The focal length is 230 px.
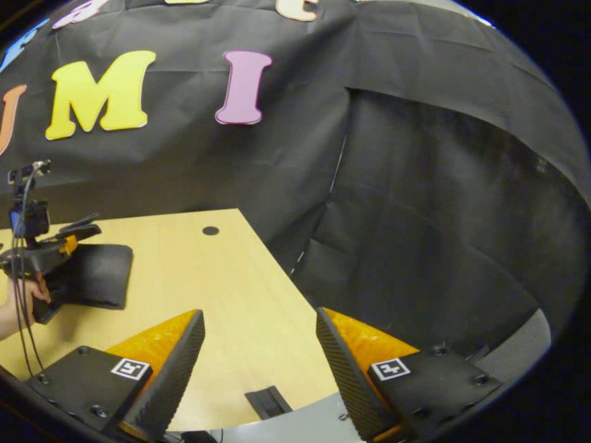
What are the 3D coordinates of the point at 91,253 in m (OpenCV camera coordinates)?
(-0.513, 0.095, 0.383)

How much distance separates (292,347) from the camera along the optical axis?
358 millimetres

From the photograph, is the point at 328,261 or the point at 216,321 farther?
the point at 328,261

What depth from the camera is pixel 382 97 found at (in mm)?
663

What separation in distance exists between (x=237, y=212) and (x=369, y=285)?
25.81 inches

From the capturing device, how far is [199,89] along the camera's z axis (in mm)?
504

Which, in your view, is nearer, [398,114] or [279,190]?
[398,114]

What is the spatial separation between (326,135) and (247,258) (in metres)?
0.603

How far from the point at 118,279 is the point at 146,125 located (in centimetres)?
48.8

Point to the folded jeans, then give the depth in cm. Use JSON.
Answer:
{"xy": [96, 276], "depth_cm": 33.9}

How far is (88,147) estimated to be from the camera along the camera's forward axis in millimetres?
398

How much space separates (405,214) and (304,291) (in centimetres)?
71.7

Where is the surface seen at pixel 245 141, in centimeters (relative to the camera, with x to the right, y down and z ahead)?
(-16.2, -30.7, 69.5)

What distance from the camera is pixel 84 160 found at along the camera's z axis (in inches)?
15.96

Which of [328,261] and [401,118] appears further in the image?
[328,261]

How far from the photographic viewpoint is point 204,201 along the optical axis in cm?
74.9

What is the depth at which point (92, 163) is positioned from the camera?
429mm

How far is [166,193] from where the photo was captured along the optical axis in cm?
64.8
